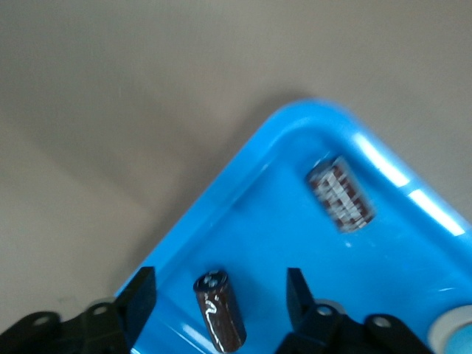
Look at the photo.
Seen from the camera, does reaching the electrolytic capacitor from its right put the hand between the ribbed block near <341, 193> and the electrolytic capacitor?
Yes.
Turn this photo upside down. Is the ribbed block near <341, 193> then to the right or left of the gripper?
Left.
